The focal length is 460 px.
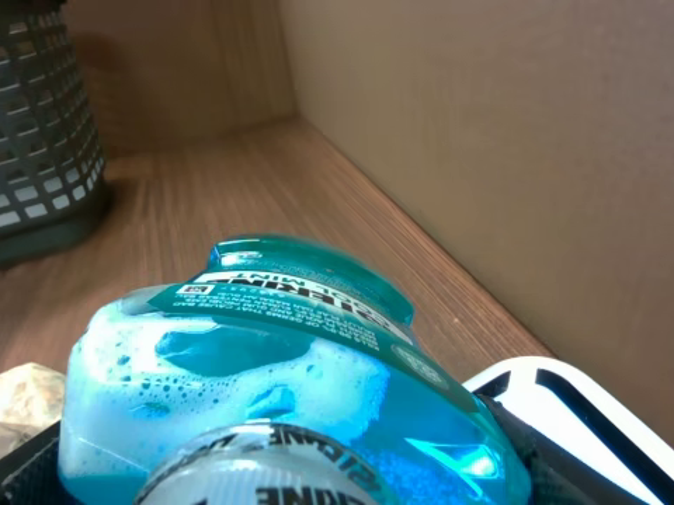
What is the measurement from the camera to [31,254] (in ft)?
1.69

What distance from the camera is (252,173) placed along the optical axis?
2.084 ft

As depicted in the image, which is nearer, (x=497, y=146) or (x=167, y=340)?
(x=167, y=340)

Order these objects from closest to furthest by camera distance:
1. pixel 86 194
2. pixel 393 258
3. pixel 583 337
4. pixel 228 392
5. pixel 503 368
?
pixel 228 392 < pixel 503 368 < pixel 583 337 < pixel 393 258 < pixel 86 194

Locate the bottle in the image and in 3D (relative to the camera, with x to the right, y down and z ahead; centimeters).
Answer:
(273,379), at (-0.9, 1.8, 6.5)

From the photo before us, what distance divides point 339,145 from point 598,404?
0.55 m

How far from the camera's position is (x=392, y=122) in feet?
1.49

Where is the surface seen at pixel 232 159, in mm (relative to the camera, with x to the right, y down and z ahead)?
(-165, -146, 701)

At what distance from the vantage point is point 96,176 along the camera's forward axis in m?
0.57

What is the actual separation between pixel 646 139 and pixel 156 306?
0.21 m

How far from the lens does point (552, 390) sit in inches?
6.64

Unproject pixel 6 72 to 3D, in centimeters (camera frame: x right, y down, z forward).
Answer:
(-32.2, -17.6, 41.1)

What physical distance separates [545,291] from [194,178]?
512 millimetres

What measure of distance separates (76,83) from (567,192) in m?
0.59

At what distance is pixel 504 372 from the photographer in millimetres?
178

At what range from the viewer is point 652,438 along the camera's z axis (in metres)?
0.15

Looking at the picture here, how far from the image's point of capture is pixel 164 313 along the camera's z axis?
0.07 metres

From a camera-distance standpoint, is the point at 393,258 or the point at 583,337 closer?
the point at 583,337
